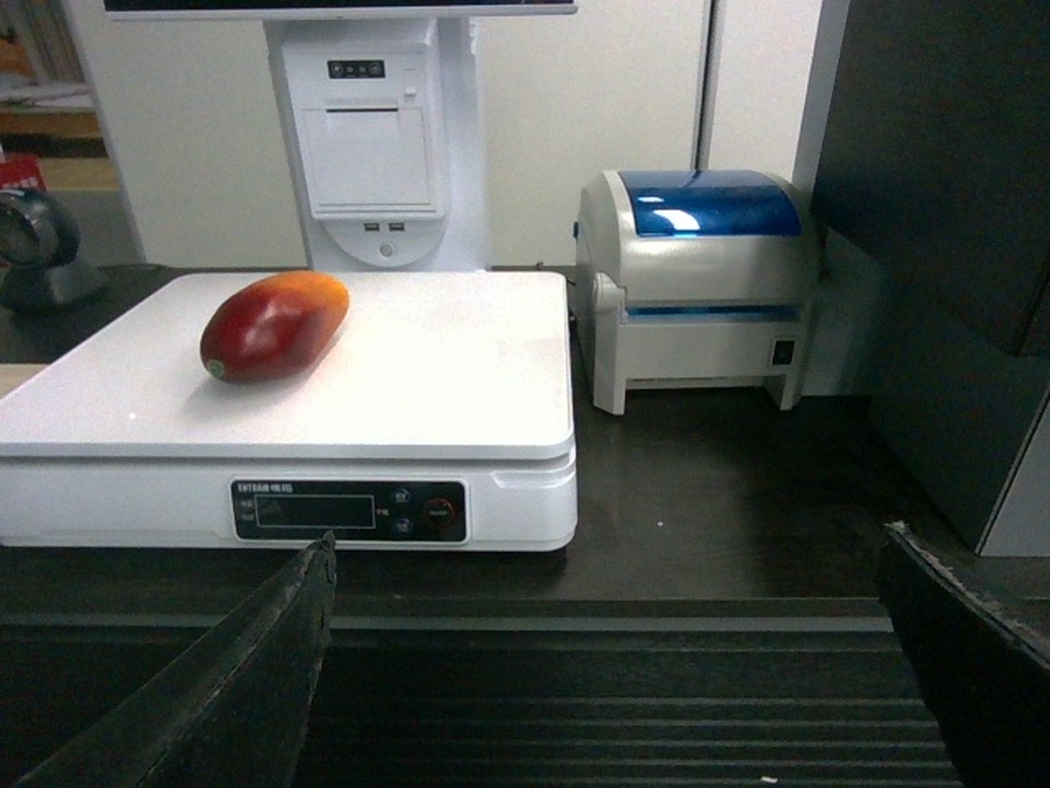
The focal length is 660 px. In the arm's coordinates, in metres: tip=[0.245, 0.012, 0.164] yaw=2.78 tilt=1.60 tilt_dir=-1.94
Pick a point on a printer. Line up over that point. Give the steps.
Printer: at (706, 289)
Where the gripper would land: below the image
Error right in the image ≈ 0.116 m
Error up in the image ≈ 0.402 m
Image right, in the arm's axes = (cos(yaw), sin(yaw)) = (cos(2.78), sin(2.78)) = (-0.935, 0.354)
Image up, in the arm's axes = (-sin(yaw), cos(yaw)) = (-0.354, -0.935)
Move = error right × image right + error up × image up = 0.116 × (-0.935, 0.354) + 0.402 × (-0.354, -0.935) = (-0.251, -0.335) m
Goal = tip + move = (0.245, 0.012) + (-0.251, -0.335) = (-0.006, -0.323) m
Distance to move = √((-0.251)² + (-0.335)²) = 0.419 m
Lined up before moving (within 0.02 m)? 0.419 ≥ 0.02, so no
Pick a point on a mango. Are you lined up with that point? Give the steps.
Mango: at (273, 324)
Where the gripper would land: below the image
Error right in the image ≈ -0.166 m
Error up in the image ≈ 0.286 m
Image right, in the arm's axes = (cos(yaw), sin(yaw)) = (cos(2.78), sin(2.78)) = (-0.935, 0.354)
Image up, in the arm's axes = (-sin(yaw), cos(yaw)) = (-0.354, -0.935)
Move = error right × image right + error up × image up = -0.166 × (-0.935, 0.354) + 0.286 × (-0.354, -0.935) = (0.054, -0.326) m
Goal = tip + move = (0.245, 0.012) + (0.054, -0.326) = (0.299, -0.314) m
Distance to move = √(0.054² + (-0.326)²) = 0.330 m
Lined up (within 0.02 m)? 0.330 ≥ 0.02, so no
